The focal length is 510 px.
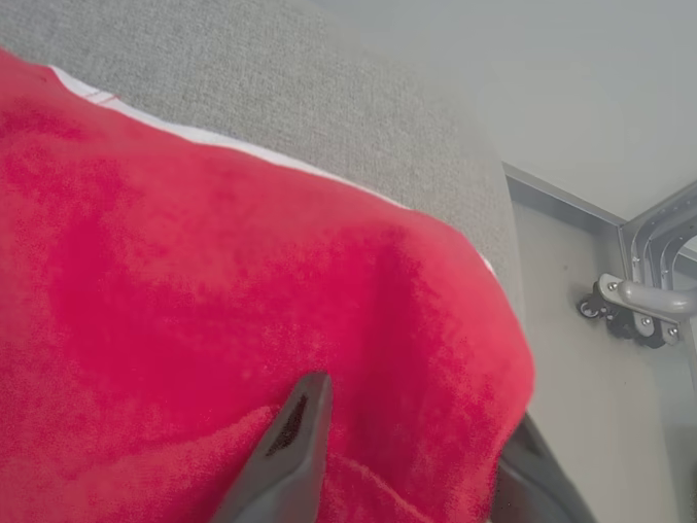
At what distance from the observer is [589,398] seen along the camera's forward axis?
2.267 ft

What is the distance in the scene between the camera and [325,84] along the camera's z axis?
25.4cm

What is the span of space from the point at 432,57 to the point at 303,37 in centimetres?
38.1

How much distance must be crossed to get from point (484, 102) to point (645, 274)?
0.411 meters

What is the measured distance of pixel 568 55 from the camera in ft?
1.916

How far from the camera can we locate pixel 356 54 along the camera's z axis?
0.911 ft

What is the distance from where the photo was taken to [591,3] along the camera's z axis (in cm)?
53.2

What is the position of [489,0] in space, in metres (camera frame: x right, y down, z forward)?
(0.144, -0.261, 0.543)

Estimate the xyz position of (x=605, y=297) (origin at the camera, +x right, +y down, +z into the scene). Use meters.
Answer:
(0.392, 0.052, 0.742)

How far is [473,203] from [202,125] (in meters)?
0.135

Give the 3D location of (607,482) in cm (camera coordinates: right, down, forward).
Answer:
(36.1, 30.5, 63.9)

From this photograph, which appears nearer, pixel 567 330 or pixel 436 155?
pixel 436 155

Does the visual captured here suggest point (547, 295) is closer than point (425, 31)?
No

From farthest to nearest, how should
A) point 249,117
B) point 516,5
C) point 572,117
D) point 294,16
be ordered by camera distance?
1. point 572,117
2. point 516,5
3. point 294,16
4. point 249,117

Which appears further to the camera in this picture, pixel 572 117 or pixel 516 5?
pixel 572 117

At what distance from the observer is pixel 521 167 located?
2.435 feet

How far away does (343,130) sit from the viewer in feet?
0.800

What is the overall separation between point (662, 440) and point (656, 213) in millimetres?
359

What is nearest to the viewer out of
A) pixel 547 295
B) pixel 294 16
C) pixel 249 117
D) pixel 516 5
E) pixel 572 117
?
pixel 249 117

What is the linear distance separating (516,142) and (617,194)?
203mm

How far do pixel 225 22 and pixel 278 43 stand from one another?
0.93 inches

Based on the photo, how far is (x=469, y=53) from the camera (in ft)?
1.956

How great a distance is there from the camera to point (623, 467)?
0.659 meters
